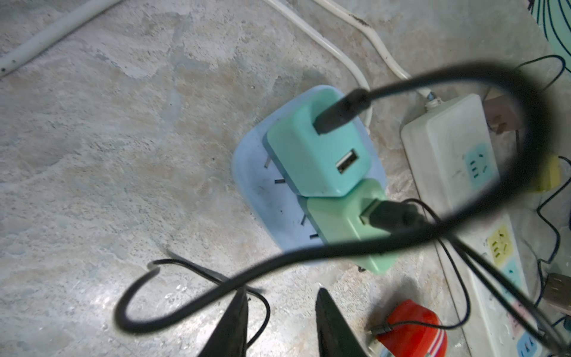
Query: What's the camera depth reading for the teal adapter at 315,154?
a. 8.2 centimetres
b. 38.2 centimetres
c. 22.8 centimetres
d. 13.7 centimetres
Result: a
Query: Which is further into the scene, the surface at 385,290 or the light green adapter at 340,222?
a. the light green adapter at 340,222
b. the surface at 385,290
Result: b
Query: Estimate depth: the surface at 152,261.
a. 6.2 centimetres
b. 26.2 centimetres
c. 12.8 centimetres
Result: c
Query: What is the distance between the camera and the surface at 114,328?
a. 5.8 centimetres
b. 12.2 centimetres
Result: b
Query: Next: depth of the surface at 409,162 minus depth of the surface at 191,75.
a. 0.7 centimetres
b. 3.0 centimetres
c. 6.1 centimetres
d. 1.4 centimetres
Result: c
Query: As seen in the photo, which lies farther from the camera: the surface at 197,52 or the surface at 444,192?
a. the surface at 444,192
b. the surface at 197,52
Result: a
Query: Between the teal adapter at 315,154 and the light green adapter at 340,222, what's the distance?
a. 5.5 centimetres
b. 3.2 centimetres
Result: b
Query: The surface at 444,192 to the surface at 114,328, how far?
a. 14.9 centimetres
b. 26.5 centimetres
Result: b
